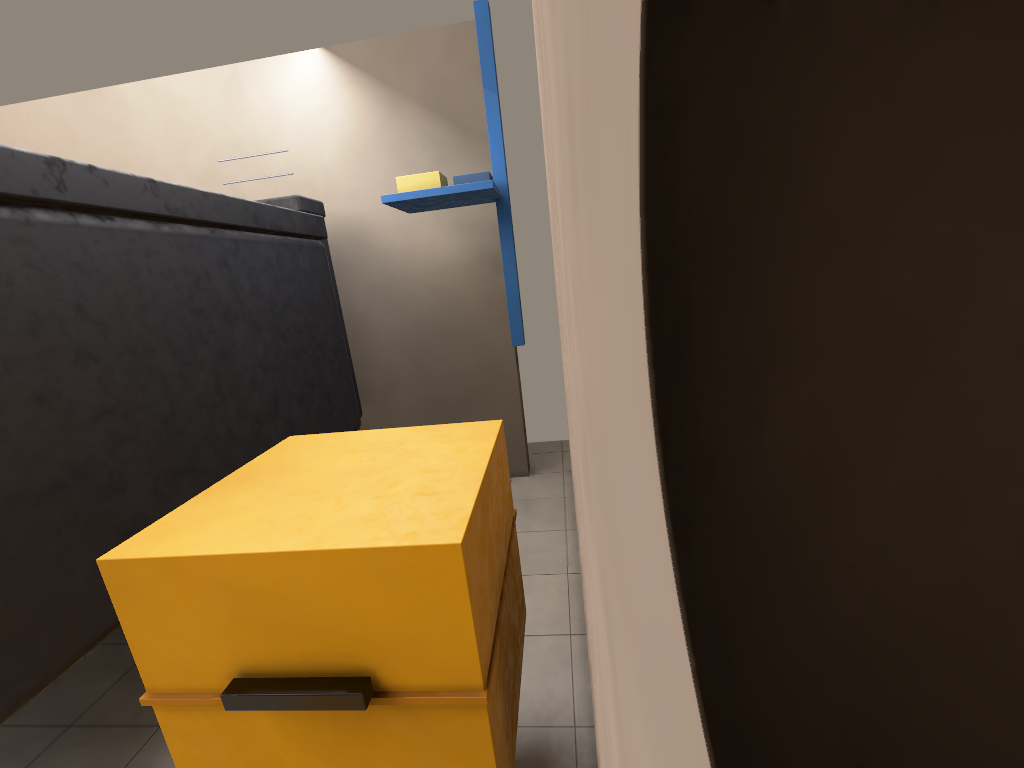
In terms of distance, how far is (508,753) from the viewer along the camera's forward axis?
783mm

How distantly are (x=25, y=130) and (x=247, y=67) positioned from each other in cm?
130.8

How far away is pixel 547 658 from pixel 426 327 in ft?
5.48

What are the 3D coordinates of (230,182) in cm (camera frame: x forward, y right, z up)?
(213.2, -134.8, 96.5)

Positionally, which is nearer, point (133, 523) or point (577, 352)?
point (577, 352)

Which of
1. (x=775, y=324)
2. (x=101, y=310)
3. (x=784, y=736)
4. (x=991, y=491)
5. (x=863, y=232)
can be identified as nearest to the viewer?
(x=991, y=491)

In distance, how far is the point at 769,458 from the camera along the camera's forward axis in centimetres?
30.1

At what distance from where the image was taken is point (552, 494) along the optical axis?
2.36 m

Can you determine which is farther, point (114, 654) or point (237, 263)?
point (114, 654)

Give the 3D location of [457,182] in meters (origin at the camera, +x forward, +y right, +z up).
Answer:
(1.800, -0.220, 0.814)

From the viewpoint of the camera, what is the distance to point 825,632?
0.820ft

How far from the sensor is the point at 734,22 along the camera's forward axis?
297mm

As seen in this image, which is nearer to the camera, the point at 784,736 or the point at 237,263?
the point at 784,736

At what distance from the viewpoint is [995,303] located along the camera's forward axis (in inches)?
5.39

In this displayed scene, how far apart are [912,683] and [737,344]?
0.22m

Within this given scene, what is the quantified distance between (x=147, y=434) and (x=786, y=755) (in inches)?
52.72

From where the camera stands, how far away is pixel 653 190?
1.848 feet

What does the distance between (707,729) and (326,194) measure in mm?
2549

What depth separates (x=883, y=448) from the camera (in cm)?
19.1

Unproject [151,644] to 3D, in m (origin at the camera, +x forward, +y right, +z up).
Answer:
(0.684, -0.554, -0.400)

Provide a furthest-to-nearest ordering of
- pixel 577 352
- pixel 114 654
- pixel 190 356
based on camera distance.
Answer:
pixel 114 654 > pixel 190 356 > pixel 577 352

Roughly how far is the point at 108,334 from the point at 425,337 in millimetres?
1506

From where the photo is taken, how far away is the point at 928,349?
0.536 ft
